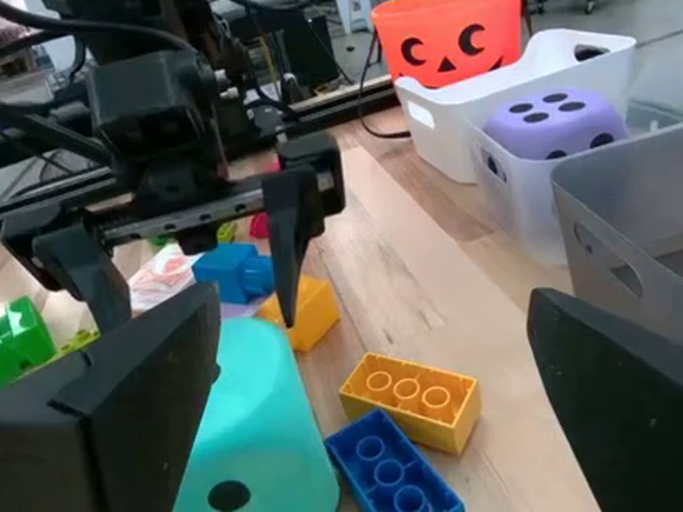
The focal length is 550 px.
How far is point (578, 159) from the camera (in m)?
0.313
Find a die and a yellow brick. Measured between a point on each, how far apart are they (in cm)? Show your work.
Die: pixel (560, 122), depth ≈ 36.3 cm
Yellow brick: pixel (427, 396), depth ≈ 26.6 cm
Difference across the image ≈ 18.5 cm
Depth difference = 36.3 - 26.6 = 9.7 cm
Straight-line distance = √(difference across the image² + depth difference²) = √(18.5² + 9.7²) = 20.9 cm
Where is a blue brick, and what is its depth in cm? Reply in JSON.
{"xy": [397, 484], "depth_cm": 22.5}
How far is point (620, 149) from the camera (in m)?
0.315
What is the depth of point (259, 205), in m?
0.304
